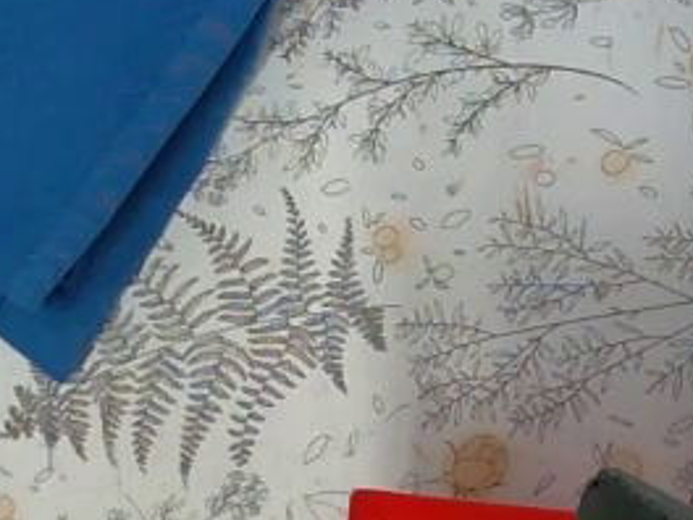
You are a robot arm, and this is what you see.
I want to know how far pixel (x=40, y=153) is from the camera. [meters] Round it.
Pixel (x=40, y=153) sits about 0.41 m away.
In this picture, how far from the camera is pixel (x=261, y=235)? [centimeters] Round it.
I'd say 41 cm.
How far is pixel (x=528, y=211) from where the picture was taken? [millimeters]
I'd estimate 380 mm.
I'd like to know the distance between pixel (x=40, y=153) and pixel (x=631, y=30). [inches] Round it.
Estimated: 8 in.
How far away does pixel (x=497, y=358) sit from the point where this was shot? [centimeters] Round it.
37 cm.
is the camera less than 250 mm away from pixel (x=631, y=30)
No
